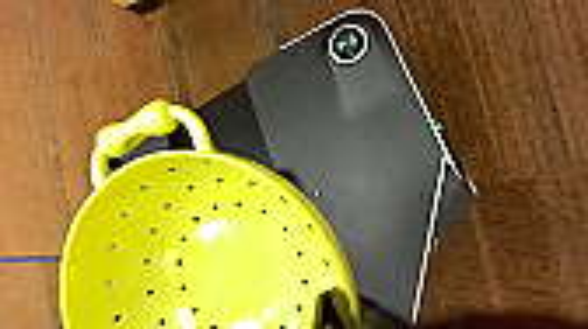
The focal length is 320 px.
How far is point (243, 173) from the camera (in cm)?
14.9
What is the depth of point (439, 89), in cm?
64.2
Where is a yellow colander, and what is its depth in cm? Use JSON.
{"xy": [204, 250], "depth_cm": 16.0}
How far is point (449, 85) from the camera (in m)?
0.64
